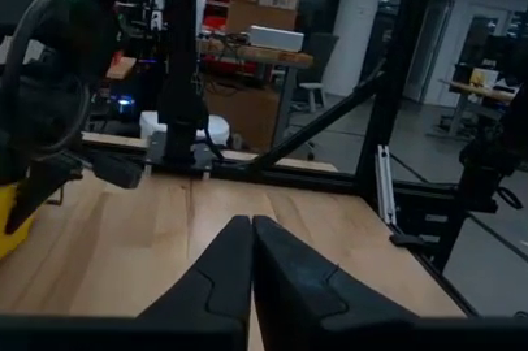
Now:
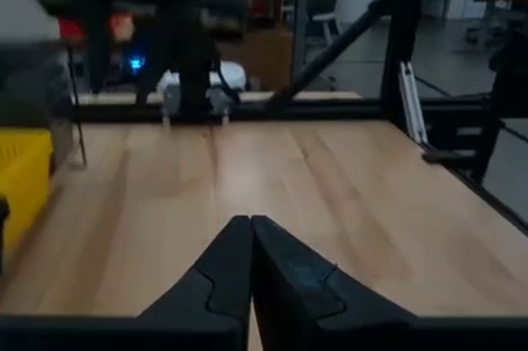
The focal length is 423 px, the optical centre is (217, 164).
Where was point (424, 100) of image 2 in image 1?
[396, 183]
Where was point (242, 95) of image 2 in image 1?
[225, 153]
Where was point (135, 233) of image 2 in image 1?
[103, 279]
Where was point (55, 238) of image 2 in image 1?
[20, 274]
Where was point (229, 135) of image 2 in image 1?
[207, 191]
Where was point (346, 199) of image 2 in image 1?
hidden
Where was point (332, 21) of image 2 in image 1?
[317, 90]
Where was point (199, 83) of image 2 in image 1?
[185, 135]
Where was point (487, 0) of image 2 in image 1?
[460, 93]
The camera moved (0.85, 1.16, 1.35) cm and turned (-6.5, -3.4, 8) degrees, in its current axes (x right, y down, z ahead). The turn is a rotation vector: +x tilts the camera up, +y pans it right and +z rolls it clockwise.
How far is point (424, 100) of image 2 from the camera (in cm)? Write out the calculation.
Same point in image 1: (396, 183)
Lens distortion: small
Without the rotation = (396, 183) rotated by (6.5, 3.4, -8) degrees = (425, 107)
Shift in y = 107 − 100 = 7 px, too small to triangulate
Depth by eye ≈ 77.5 cm
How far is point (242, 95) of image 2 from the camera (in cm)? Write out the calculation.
Same point in image 1: (225, 153)
Lens distortion: small
Without the rotation = (225, 153) rotated by (6.5, 3.4, -8) degrees = (245, 102)
Shift in y = 102 − 95 = 7 px, too small to triangulate
Depth by eye ≈ 87.5 cm
